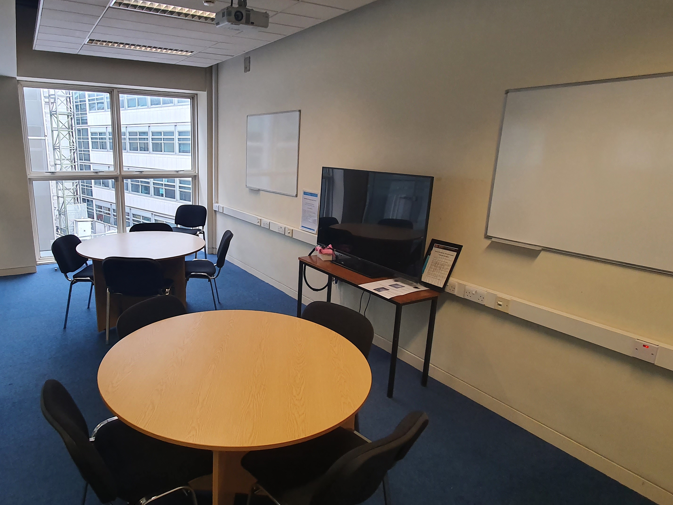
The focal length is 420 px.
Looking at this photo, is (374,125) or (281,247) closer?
(374,125)

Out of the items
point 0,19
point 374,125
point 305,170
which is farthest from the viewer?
point 305,170

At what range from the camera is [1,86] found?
14.9 feet

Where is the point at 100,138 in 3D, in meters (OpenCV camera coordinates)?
(-3.55, -1.72, 5.79)

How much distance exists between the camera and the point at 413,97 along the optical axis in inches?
136

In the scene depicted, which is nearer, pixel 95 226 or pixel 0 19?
pixel 0 19

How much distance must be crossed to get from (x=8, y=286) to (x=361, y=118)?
4.61m

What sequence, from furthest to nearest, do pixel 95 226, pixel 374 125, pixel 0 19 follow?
1. pixel 95 226
2. pixel 374 125
3. pixel 0 19

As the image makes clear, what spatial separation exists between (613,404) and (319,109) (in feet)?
10.8

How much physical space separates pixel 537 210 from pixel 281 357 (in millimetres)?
1772

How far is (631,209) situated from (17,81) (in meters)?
6.23

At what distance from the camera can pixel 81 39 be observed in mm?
4066

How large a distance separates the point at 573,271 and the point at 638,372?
59 cm

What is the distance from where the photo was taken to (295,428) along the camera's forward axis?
5.03 feet

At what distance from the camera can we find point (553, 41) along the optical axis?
266 centimetres

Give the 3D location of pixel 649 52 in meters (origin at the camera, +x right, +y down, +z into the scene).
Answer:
(1.44, -0.96, 2.36)

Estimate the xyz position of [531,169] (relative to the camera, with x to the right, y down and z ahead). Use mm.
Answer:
(1111, -493, 2793)

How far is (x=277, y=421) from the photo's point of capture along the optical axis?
156cm

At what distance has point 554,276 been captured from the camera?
2780 mm

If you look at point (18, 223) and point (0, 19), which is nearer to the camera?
point (0, 19)

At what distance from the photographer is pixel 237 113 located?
5778mm

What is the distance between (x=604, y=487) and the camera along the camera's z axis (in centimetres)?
260

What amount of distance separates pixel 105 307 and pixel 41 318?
75 cm
